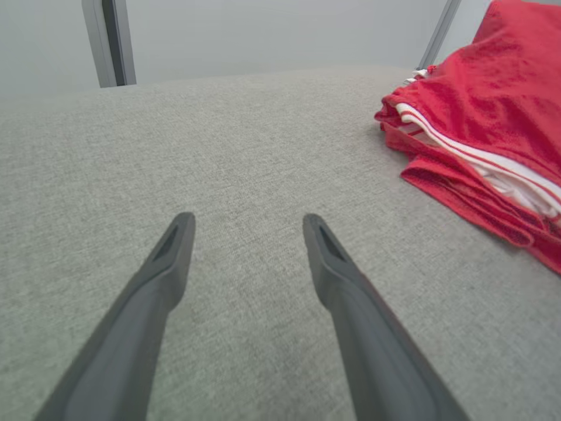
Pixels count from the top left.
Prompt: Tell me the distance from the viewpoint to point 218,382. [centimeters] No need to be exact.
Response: 10cm

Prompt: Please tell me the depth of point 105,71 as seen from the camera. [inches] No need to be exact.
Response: 20in

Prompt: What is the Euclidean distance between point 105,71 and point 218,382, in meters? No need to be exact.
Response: 0.61m

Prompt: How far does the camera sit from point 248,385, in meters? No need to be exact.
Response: 0.10m

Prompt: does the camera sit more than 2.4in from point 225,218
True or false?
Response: true

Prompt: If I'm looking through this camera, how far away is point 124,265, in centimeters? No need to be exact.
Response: 12cm

